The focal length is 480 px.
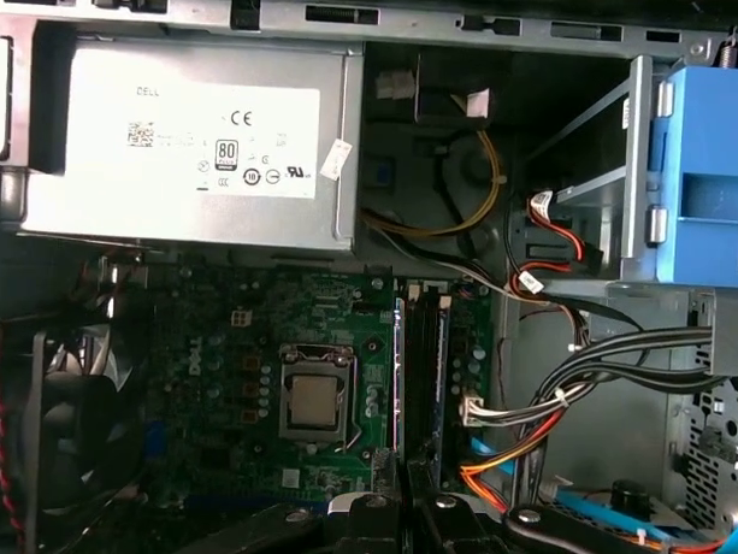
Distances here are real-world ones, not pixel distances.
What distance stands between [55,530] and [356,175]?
201 millimetres

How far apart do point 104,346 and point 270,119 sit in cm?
14.9

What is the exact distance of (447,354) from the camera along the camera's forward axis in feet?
1.050

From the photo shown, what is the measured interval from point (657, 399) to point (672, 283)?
214 mm

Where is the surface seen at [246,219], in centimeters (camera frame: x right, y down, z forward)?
(-4.8, -2.2, 18.6)

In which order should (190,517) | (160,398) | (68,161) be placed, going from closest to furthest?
(68,161) → (190,517) → (160,398)

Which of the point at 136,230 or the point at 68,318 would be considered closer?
the point at 136,230

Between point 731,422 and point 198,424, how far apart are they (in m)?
0.349

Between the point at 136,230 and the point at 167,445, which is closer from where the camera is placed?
the point at 136,230

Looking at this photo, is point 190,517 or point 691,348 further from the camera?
point 691,348

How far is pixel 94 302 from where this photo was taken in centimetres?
26.8

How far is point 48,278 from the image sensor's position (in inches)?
8.67

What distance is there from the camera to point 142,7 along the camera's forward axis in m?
0.176

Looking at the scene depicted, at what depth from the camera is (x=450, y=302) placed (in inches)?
12.22

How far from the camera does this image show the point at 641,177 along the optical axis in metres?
0.179

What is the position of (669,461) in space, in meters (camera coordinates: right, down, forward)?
(0.222, 0.137, 0.346)

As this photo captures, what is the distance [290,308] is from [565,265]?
6.96 inches

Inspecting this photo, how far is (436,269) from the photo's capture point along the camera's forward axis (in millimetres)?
331

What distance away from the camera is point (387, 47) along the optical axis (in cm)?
18.6

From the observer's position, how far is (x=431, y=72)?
18.7cm

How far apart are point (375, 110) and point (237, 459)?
0.827 ft

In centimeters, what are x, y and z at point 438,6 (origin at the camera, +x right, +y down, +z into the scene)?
(2.6, -10.0, 17.6)

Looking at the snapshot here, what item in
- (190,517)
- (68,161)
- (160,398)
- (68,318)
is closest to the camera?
(68,161)
